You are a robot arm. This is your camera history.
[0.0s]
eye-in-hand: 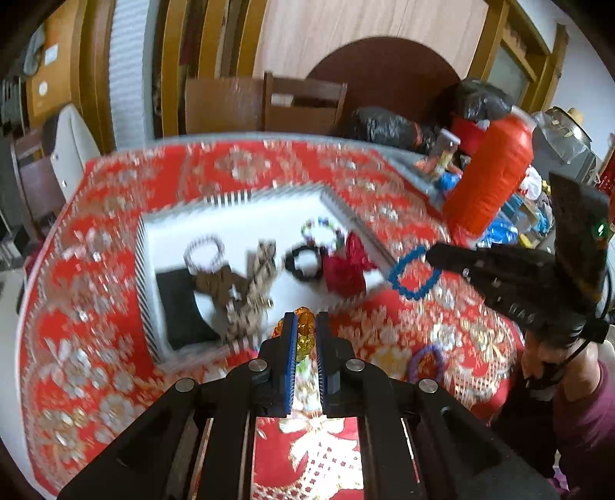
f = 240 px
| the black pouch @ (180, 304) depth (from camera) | 22.1 centimeters. |
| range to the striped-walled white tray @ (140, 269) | 23.6 centimeters. |
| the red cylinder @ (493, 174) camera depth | 34.4 centimeters. |
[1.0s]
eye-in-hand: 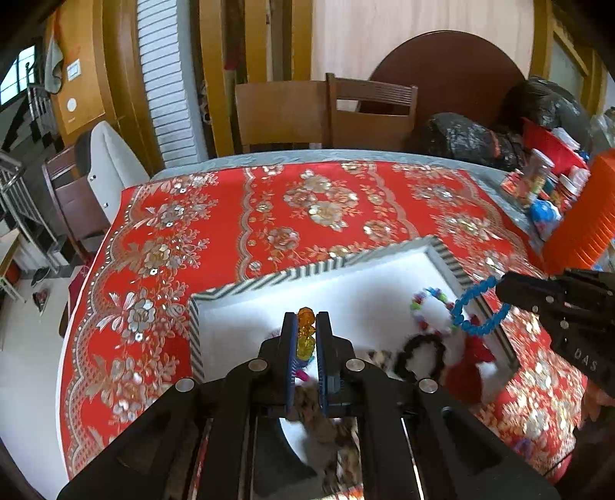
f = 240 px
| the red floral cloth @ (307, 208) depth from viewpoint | 38.6 centimeters. |
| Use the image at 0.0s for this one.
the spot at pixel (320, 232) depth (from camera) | 38.1 centimeters. |
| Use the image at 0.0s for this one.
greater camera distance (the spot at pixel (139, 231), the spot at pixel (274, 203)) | The spot at pixel (274, 203). |
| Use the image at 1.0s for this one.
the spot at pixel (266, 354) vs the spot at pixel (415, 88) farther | The spot at pixel (415, 88). |
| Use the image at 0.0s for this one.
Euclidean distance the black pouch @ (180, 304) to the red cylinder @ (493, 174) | 56.3 centimeters. |
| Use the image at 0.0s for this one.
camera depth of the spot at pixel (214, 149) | 50.9 centimeters. |
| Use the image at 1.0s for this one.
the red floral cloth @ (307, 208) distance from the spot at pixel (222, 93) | 75.8 centimeters. |
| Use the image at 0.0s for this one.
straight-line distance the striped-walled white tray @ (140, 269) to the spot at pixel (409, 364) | 35.4 centimeters. |
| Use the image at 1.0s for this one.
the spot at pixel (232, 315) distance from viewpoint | 25.4 centimeters. |
